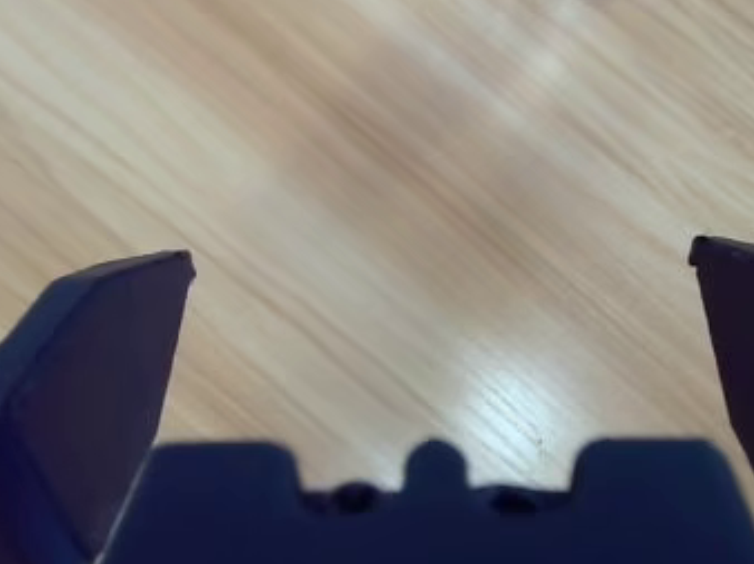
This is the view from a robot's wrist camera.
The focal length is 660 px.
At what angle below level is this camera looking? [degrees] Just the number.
84
